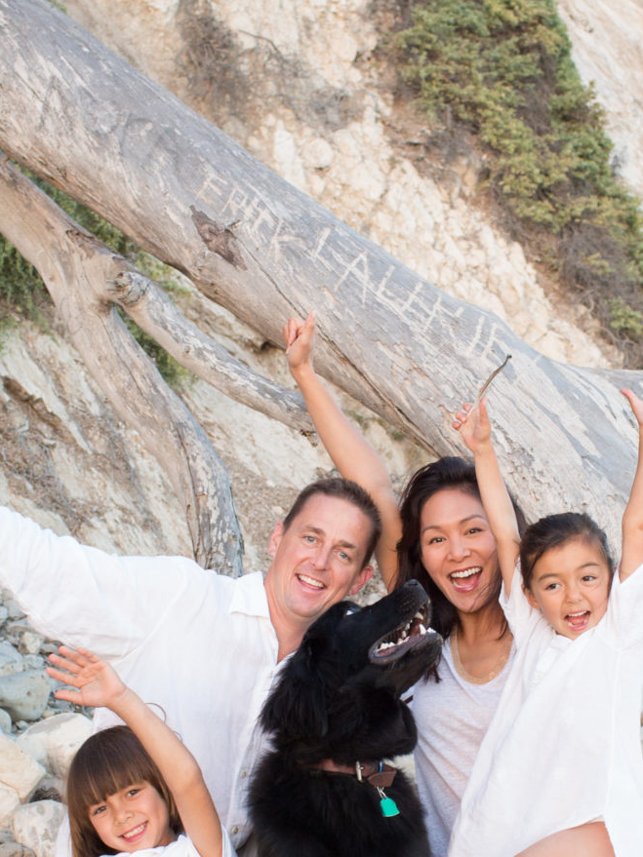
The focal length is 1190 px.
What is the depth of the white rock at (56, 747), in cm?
434.0
